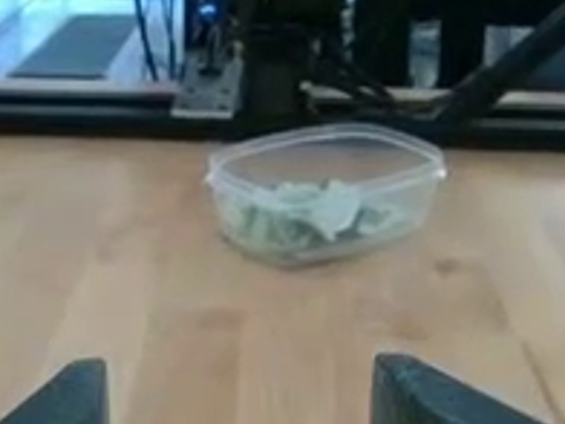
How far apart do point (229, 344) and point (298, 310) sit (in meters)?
0.05

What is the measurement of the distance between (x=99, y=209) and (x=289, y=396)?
248 mm

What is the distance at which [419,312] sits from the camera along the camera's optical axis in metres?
0.52

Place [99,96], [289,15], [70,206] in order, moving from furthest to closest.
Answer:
1. [99,96]
2. [289,15]
3. [70,206]

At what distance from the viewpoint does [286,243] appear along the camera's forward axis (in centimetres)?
55.8

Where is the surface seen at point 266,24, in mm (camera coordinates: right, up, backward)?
(-15, 147, -739)

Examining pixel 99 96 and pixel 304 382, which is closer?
pixel 304 382

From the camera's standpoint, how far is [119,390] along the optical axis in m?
0.43

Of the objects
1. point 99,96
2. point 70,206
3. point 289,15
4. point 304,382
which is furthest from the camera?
point 99,96

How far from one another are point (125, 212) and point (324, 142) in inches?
5.65

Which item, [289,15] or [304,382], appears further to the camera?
[289,15]

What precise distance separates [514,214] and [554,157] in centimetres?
13.6

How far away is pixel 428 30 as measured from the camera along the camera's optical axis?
1.34 m

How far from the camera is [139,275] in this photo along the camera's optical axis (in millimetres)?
537

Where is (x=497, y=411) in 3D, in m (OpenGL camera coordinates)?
(0.020, -0.019, -0.093)

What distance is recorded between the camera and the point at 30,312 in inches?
19.25

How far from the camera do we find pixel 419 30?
4.387 feet

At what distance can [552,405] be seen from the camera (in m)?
0.44

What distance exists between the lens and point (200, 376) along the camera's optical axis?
1.453 ft

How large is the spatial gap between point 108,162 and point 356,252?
23.0 centimetres

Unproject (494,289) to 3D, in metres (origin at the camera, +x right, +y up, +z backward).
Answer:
(0.117, -0.044, -0.549)

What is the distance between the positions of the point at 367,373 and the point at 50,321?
166mm
